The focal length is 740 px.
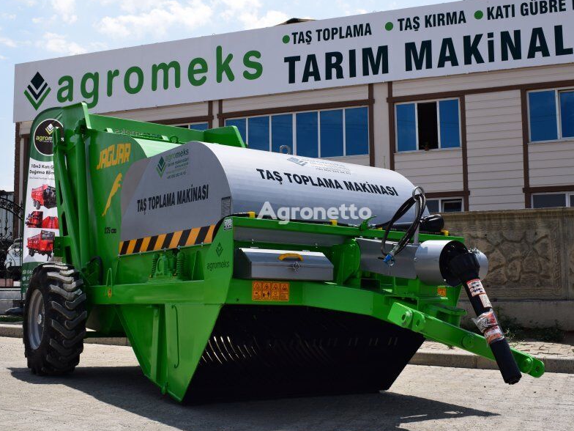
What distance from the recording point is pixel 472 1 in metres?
19.6

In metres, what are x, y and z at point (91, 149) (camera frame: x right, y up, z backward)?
(-2.21, 0.74, -8.46)

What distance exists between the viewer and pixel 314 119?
21.4m

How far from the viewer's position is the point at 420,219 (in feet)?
20.6

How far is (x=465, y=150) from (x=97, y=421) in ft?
51.7

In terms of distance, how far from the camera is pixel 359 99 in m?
20.8

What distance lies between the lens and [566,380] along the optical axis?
27.5 feet

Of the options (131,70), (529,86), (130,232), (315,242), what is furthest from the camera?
(131,70)

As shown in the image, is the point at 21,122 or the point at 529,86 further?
the point at 21,122

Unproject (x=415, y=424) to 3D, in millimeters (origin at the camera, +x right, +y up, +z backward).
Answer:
(993, -1609, -5704)

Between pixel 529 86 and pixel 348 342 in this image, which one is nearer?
pixel 348 342

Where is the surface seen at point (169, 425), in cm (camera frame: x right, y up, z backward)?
(-87, -156, -555)

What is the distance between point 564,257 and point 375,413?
20.2ft

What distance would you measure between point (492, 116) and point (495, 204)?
236 cm

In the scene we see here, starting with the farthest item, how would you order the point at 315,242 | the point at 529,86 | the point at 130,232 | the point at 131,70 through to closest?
1. the point at 131,70
2. the point at 529,86
3. the point at 130,232
4. the point at 315,242

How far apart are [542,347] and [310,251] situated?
5487mm

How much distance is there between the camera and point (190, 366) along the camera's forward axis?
6.04 m

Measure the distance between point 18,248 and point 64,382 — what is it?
35.9 feet

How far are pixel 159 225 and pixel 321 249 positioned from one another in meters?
1.63

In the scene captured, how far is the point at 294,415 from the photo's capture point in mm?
5988

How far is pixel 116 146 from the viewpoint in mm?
7911

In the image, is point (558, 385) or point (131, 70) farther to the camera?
point (131, 70)

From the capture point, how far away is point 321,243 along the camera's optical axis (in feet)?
20.1
